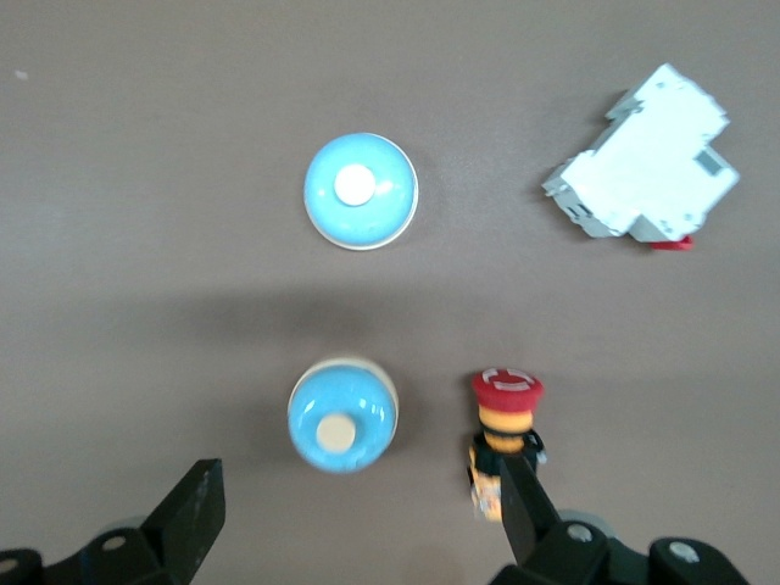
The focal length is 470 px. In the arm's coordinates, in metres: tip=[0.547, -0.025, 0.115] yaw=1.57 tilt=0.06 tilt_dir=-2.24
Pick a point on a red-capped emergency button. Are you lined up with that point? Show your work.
Red-capped emergency button: at (505, 421)
Going straight down, the gripper lands at: (378, 391)
Offset right in the picture: about 0.068 m
Offset up in the picture: about -0.016 m
Picture right, in the arm's axes = (cos(yaw), sin(yaw)) = (cos(1.57), sin(1.57)) = (0.001, 1.000)
Picture up, in the arm's axes = (-sin(yaw), cos(yaw)) = (-1.000, 0.001)
Move = offset right * picture right + offset up * picture up = 0.068 * (0.001, 1.000) + (-0.016) * (-1.000, 0.001) = (0.016, 0.068) m
Target = tip + move = (0.547, -0.025) + (0.016, 0.068) = (0.563, 0.043) m
Distance to move = sqrt(0.016^2 + 0.068^2) = 0.070 m
Lined up (within 0.02 m)? 0.070 >= 0.02, so no
